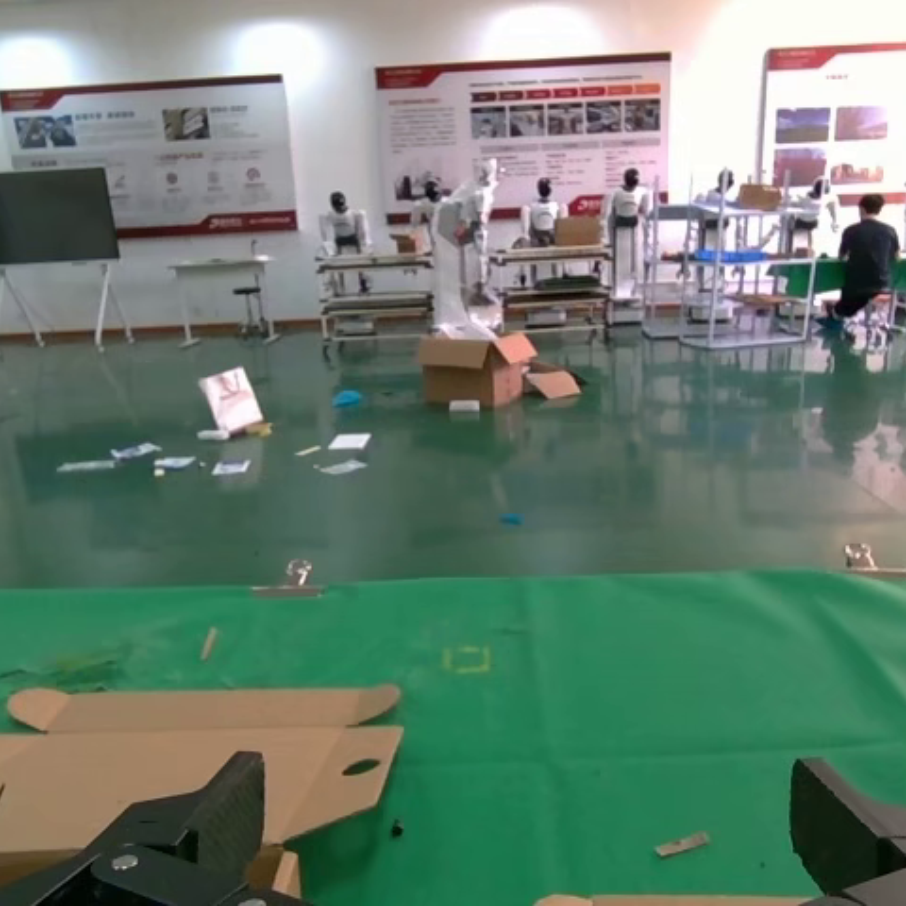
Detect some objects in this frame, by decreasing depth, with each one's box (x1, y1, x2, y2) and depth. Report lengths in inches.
1. black stool: [232, 285, 277, 342], 294.6 in
2. white humanoid robot: [321, 191, 372, 293], 280.9 in
3. white humanoid robot: [600, 168, 651, 302], 275.2 in
4. white humanoid robot: [521, 177, 566, 281], 273.0 in
5. wall poster board: [376, 53, 670, 223], 272.9 in
6. flattened cardboard box: [419, 334, 536, 408], 170.4 in
7. metal binder clip: [253, 559, 323, 598], 31.6 in

